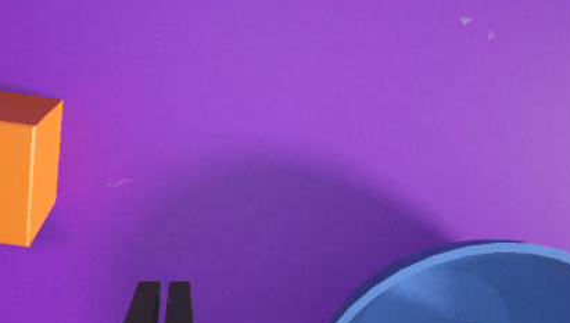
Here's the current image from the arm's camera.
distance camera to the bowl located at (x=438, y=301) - 7.8 in.
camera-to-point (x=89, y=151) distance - 6.4 in.
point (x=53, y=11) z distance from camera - 5.8 in.
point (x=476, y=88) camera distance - 7.1 in.
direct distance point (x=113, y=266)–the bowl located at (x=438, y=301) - 4.6 in.
